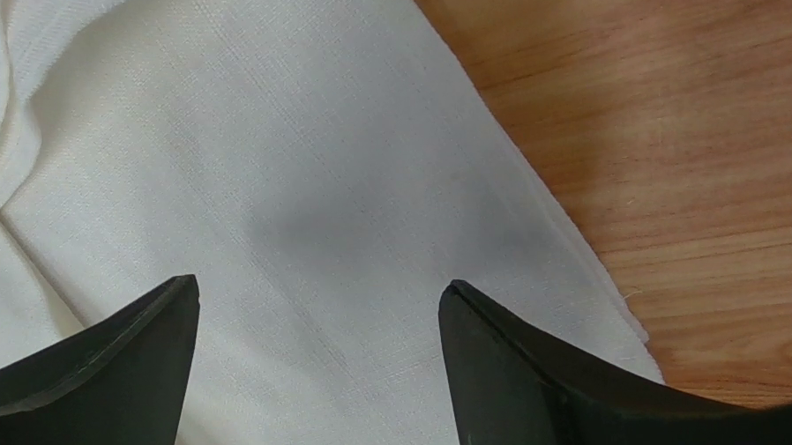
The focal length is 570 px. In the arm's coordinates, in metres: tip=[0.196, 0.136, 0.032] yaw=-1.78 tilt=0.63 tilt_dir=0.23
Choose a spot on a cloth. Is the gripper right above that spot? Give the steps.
Cloth: at (100, 103)
Where the gripper would land: (337, 265)
Offset right in the image ≈ -0.074 m
Offset up in the image ≈ 0.047 m
Image right, in the arm's axes = (cos(yaw), sin(yaw)) = (cos(-1.78), sin(-1.78)) = (-0.208, -0.978)
Image up, in the arm's axes = (-sin(yaw), cos(yaw)) = (0.978, -0.208)
Move = offset right × image right + offset up × image up = -0.074 × (-0.208, -0.978) + 0.047 × (0.978, -0.208) = (0.061, 0.063) m
Target = tip + move = (0.196, 0.136) + (0.061, 0.063) = (0.257, 0.199) m
Length of the move = √(0.061² + 0.063²) = 0.088 m
Lined up (within 0.02 m)? 0.088 ≥ 0.02, so no
